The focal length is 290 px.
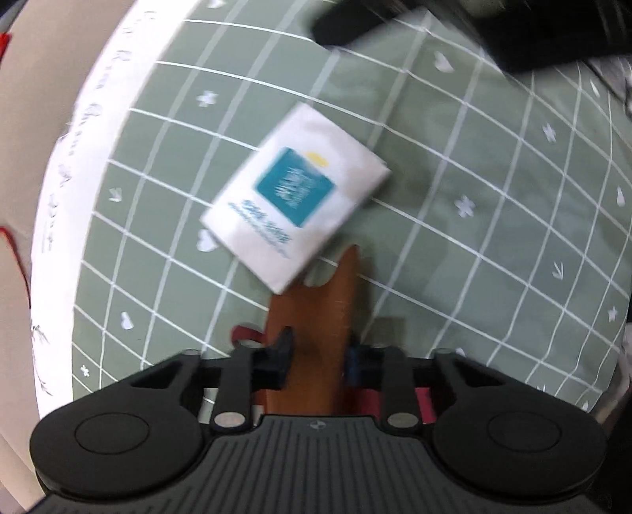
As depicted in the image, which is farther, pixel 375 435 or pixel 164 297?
pixel 164 297

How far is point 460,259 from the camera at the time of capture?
17.6 cm

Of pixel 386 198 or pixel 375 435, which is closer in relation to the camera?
pixel 375 435

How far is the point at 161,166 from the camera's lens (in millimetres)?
190

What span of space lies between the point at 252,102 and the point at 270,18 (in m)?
0.082

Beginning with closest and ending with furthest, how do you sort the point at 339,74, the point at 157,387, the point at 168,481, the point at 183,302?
the point at 168,481 < the point at 157,387 < the point at 339,74 < the point at 183,302

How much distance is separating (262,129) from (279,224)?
0.070 metres

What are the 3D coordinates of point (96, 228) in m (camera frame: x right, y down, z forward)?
(-0.192, -0.032, 0.202)

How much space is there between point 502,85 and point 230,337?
10.79 inches

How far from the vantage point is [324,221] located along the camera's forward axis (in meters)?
0.163

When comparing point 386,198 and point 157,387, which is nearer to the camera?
point 157,387

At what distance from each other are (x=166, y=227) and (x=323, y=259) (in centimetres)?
11.7

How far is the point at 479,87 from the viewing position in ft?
0.524

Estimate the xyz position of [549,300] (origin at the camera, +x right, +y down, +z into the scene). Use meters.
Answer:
(0.176, 0.027, 0.172)

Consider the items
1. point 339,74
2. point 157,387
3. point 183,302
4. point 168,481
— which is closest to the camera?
point 168,481

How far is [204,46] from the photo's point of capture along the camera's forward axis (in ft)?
0.578

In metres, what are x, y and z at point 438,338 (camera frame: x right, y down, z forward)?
(0.082, 0.050, 0.184)

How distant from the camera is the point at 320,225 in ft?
0.537

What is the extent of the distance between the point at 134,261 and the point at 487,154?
10.66 inches

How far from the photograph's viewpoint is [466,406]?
0.057 metres

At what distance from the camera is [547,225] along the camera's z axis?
166 millimetres

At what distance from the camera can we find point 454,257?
17.7cm

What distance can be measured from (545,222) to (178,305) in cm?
27.7
